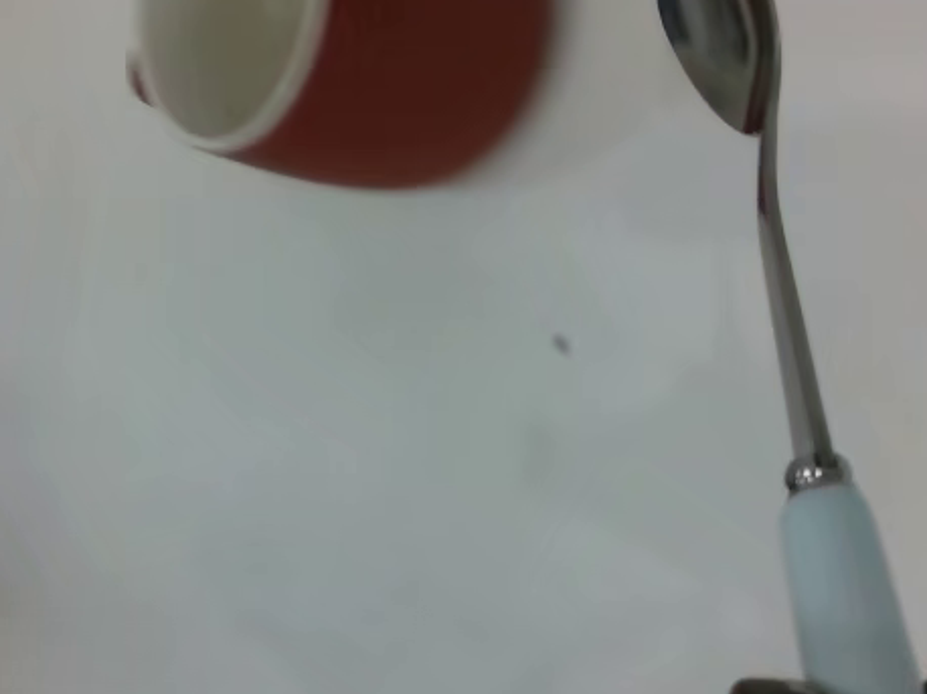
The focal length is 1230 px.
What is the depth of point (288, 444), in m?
0.439
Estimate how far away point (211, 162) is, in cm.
45.5
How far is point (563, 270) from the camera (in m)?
0.347
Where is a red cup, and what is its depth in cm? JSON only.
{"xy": [347, 61], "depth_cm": 29.0}
